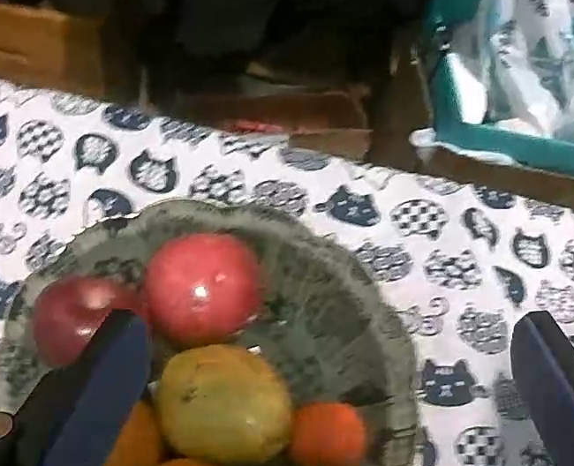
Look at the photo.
camera-to-spot at pixel (x=451, y=230) distance (centimeters): 39
which nearer the spot at pixel (x=426, y=193) vs the spot at pixel (x=11, y=317): spot at pixel (x=11, y=317)
farther from lens, the spot at pixel (x=474, y=176) or the spot at pixel (x=101, y=197): spot at pixel (x=474, y=176)
distance from camera to the spot at pixel (x=63, y=313) (centimeters): 28
